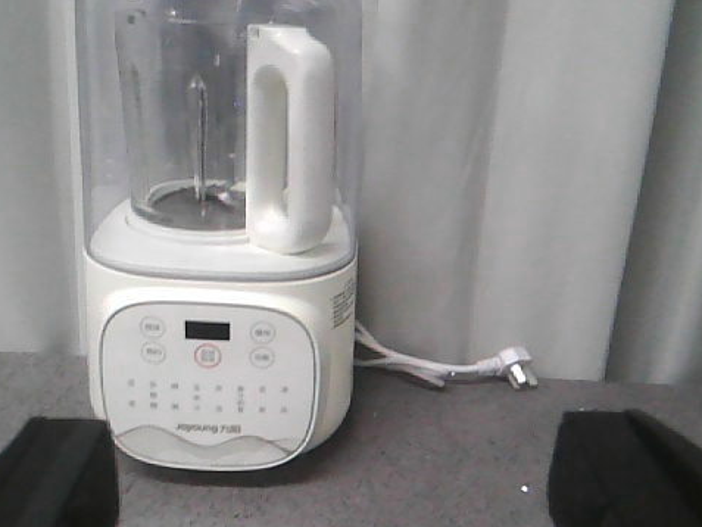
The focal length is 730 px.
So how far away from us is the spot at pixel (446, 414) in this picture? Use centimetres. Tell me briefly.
Along the camera's viewing axis, the spot at pixel (446, 414) is 64.1 centimetres out.
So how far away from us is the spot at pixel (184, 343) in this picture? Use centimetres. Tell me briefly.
Along the camera's viewing axis, the spot at pixel (184, 343) is 48.6 centimetres out.
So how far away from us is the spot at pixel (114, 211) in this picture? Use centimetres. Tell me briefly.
Along the camera's viewing axis, the spot at pixel (114, 211) is 55.2 centimetres out.
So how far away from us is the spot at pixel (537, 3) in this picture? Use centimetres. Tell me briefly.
Along the camera's viewing axis, the spot at pixel (537, 3) is 61.9 centimetres out.
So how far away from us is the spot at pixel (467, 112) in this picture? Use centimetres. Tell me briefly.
Along the camera's viewing axis, the spot at pixel (467, 112) is 63.9 centimetres out.
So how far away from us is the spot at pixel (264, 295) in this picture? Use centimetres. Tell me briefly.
Along the camera's viewing axis, the spot at pixel (264, 295) is 48.0 centimetres out.
